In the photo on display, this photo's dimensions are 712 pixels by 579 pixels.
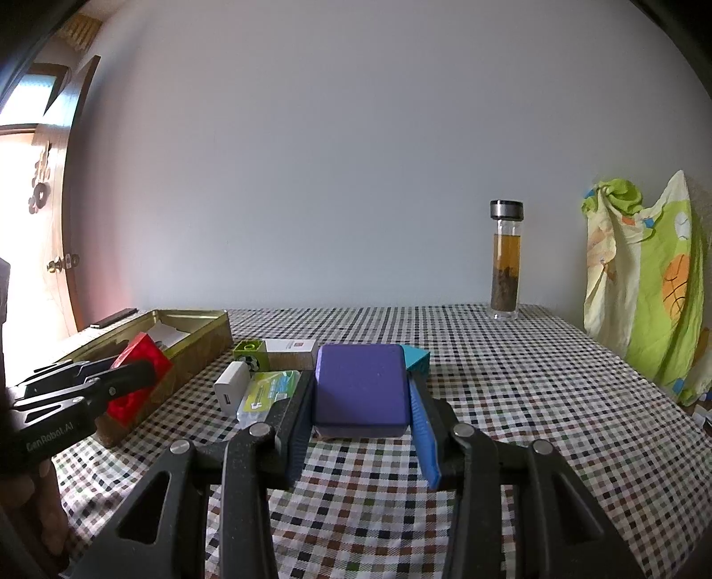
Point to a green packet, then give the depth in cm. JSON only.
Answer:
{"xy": [269, 392], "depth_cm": 22.9}

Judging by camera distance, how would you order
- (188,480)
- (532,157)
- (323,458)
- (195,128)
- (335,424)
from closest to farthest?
(188,480) → (335,424) → (323,458) → (532,157) → (195,128)

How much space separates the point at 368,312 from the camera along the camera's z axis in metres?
0.532

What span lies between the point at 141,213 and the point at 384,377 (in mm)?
849

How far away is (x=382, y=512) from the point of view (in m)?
0.134

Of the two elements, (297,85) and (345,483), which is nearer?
(345,483)

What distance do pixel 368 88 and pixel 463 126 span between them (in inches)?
8.40

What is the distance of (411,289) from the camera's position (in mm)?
553

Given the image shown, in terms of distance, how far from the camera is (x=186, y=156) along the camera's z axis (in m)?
0.518

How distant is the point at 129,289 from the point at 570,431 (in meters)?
1.049

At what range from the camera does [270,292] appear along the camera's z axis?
0.589 meters

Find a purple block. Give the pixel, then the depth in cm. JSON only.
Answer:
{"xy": [362, 387], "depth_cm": 10.5}

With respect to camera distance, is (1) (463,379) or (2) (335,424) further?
(1) (463,379)

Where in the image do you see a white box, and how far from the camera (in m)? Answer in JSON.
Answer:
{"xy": [291, 352], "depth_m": 0.316}

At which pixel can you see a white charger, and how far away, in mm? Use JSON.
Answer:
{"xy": [231, 387], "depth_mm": 223}

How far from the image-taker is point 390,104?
449mm

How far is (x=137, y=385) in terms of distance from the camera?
0.125 m

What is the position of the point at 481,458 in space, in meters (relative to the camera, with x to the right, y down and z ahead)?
(0.034, 0.042, 0.061)

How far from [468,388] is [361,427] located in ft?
0.683

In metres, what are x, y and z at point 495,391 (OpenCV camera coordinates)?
(0.143, 0.090, 0.251)

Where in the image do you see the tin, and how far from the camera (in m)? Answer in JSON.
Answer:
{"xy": [200, 339], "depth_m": 0.318}

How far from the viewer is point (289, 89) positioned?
455 mm
